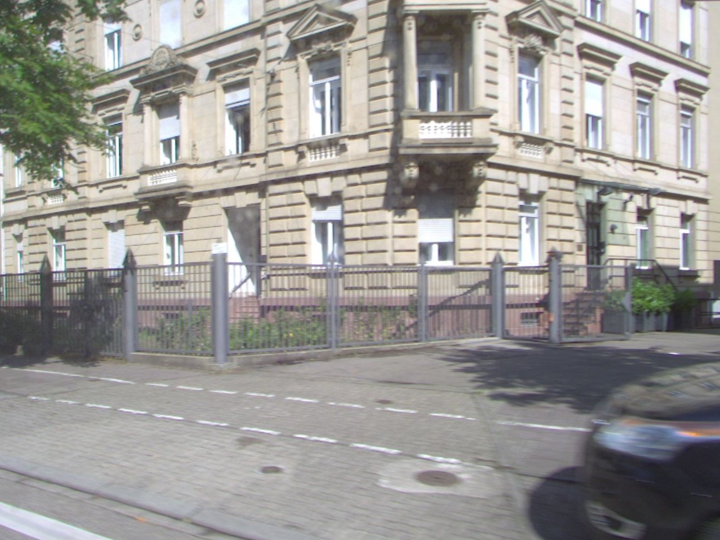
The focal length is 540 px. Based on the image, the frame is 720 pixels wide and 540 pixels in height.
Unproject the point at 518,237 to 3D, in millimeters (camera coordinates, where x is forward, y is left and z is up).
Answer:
(15805, -4335, 856)

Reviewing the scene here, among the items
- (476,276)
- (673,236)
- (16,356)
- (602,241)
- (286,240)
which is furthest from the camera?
(673,236)

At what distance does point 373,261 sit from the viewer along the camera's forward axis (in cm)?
1496

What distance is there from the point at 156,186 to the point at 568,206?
43.4 ft

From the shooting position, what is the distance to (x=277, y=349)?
10.8 metres

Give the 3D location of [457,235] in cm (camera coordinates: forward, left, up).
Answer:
(1506, -256, 89)

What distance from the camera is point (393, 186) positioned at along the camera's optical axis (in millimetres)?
14907

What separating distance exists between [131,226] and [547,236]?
553 inches

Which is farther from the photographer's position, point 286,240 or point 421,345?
point 286,240

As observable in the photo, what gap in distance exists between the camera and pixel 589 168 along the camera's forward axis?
18279 millimetres

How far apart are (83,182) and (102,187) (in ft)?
3.31

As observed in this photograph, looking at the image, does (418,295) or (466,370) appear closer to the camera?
(466,370)

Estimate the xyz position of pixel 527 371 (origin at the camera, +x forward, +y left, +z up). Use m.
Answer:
(9.47, -2.78, -1.65)

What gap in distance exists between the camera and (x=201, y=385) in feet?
27.7

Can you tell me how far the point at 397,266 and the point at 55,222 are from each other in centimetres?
1480

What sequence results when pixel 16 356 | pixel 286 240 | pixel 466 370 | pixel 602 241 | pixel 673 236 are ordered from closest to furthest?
pixel 466 370
pixel 16 356
pixel 286 240
pixel 602 241
pixel 673 236

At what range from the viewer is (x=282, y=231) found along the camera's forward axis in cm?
1627

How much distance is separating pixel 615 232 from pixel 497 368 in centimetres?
1130

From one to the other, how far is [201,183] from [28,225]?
394 inches

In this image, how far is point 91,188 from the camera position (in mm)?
20324

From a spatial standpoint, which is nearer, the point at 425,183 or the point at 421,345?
the point at 421,345

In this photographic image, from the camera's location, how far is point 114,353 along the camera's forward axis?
37.2ft

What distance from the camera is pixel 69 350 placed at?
12035 mm
